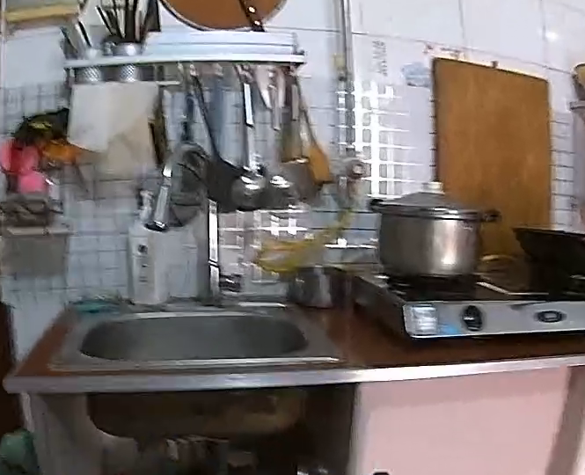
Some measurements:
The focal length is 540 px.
In terms of distance to the camera, between the point at 21,449 and the point at 365,381 the larger belongs to the point at 21,449.
The photo places the point at 266,210 at a depth of 1.40 m.
The distance from the camera to the point at 330,282 is 1.39 m.
The camera's distance to the point at 403,64 comes out to 1.49 m.
Relative to the camera, the point at 55,130 sits at a depth of 1.21 m.
From the viewpoint of this photo, the point at 218,252 is 1.37 m away.
